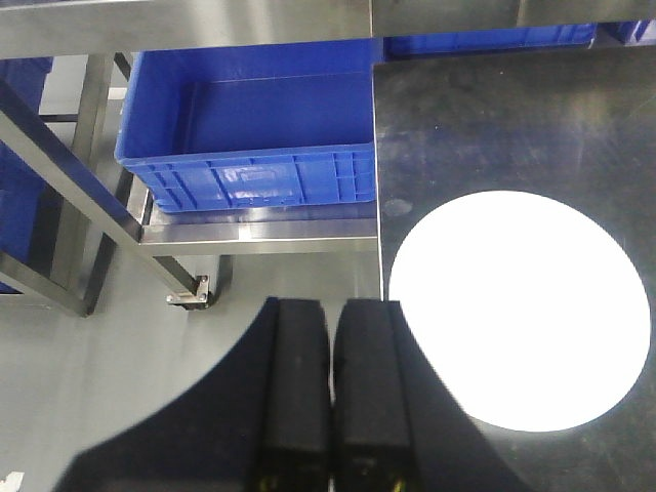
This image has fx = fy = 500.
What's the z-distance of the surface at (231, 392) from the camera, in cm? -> Seen from the camera, the surface at (231, 392) lies at a depth of 8.1 centimetres.
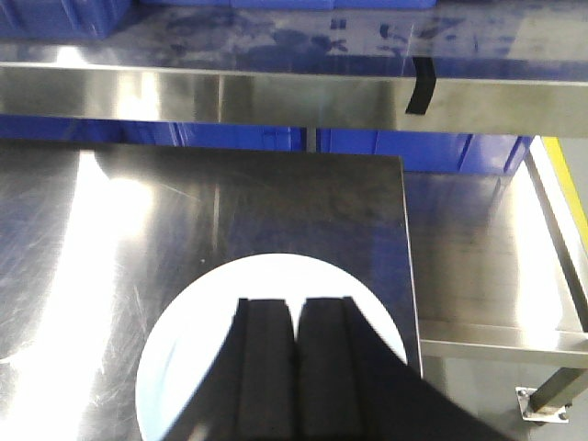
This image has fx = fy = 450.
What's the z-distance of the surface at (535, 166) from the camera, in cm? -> Seen from the camera, the surface at (535, 166) lies at a depth of 104.5 centimetres.
